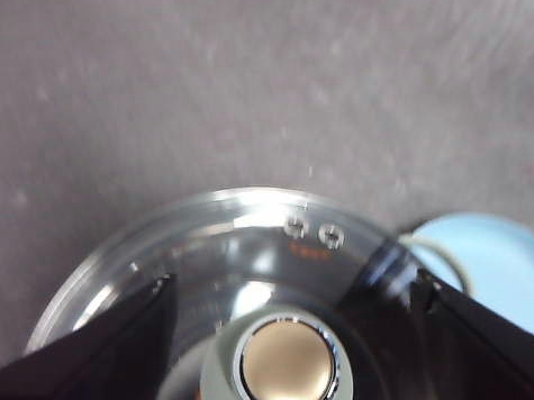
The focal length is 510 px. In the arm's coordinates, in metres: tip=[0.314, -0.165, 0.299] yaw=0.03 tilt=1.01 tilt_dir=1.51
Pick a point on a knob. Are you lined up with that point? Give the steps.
Knob: at (288, 367)
Spot straight below the gripper: (263, 388)
Error right in the picture ≈ 0.010 m
Error up in the picture ≈ 0.009 m
Picture right, in the arm's axes = (cos(yaw), sin(yaw)) = (cos(0.03), sin(0.03)) = (1.000, 0.030)
Picture up, in the arm's axes = (-sin(yaw), cos(yaw)) = (-0.030, 1.000)
Move = error right · picture right + error up · picture up = 0.010 · (1.000, 0.030) + 0.009 · (-0.030, 1.000) = (0.010, 0.009) m
Goal = tip + move = (0.314, -0.165) + (0.010, 0.009) = (0.324, -0.156) m
Length of the move = √(0.010² + 0.009²) = 0.013 m
Lined up (within 0.02 m)? 0.013 < 0.02, so yes
